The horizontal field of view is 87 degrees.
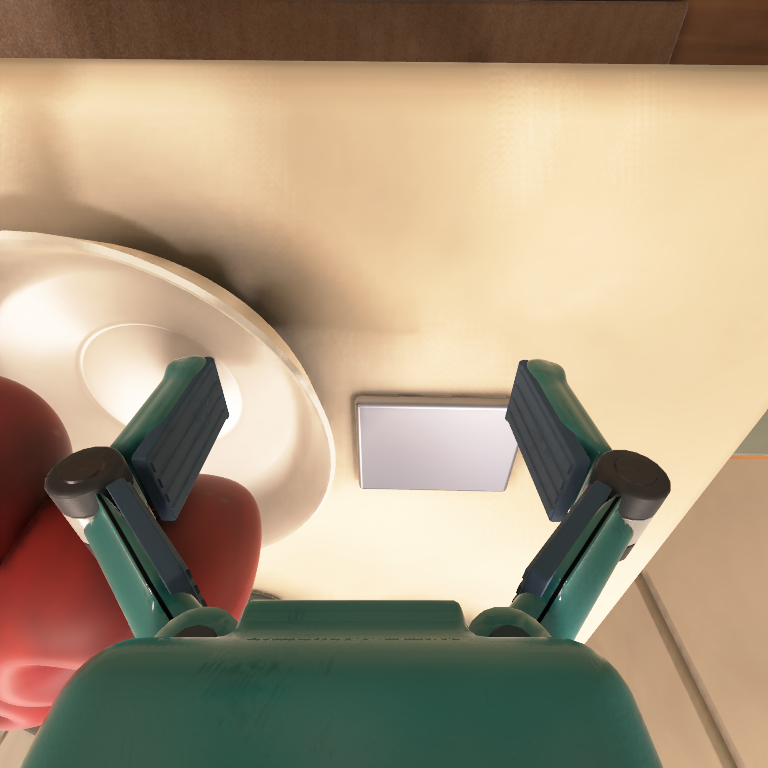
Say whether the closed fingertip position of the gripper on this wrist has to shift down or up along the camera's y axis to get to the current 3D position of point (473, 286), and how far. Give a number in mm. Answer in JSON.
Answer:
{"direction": "up", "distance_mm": 43}

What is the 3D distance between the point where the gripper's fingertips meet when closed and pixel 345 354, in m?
0.063

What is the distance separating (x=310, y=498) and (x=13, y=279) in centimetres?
15.0

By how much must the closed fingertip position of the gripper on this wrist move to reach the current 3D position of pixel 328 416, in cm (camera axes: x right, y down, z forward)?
(-2.5, 1.7, 8.4)

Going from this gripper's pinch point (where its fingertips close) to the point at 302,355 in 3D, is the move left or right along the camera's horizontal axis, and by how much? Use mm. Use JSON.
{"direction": "left", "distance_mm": 34}

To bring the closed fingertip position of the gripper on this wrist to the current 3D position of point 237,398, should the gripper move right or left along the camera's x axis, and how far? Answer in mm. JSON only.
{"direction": "left", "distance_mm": 69}

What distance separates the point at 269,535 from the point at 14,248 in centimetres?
16.2

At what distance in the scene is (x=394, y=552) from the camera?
0.996 ft

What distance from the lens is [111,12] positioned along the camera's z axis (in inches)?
26.56

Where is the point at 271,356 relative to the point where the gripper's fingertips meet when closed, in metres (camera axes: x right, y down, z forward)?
(-0.044, -0.013, 0.042)

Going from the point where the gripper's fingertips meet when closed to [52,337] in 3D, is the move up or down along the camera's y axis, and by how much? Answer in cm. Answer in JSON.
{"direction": "up", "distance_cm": 2.2}

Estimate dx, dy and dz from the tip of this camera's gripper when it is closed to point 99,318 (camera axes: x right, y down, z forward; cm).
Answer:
(-11.8, -2.9, 3.9)

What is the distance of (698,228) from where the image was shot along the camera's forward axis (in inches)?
6.17

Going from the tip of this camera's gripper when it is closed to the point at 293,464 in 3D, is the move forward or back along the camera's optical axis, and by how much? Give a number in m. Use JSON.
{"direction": "forward", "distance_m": 0.079}

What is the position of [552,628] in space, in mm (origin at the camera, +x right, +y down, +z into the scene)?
(30, 43, 72)

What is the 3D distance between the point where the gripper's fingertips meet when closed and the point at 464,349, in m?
0.073

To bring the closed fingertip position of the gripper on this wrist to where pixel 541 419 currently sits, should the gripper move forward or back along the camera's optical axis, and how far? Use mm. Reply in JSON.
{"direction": "back", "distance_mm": 25}

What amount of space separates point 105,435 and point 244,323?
14.2cm

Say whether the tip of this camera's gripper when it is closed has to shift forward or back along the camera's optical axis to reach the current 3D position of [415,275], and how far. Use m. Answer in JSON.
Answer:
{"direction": "forward", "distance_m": 0.034}

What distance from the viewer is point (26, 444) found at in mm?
110
